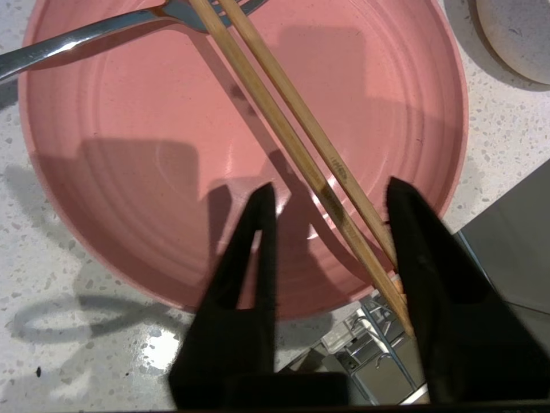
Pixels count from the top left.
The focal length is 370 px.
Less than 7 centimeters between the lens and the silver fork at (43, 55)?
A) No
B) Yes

A

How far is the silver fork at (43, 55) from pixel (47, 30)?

1.8 centimeters

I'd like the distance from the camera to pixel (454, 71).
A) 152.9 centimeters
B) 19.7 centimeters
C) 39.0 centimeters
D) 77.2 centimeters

B

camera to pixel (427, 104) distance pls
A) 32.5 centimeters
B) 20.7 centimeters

B

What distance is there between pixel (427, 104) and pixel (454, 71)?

2.2 centimeters

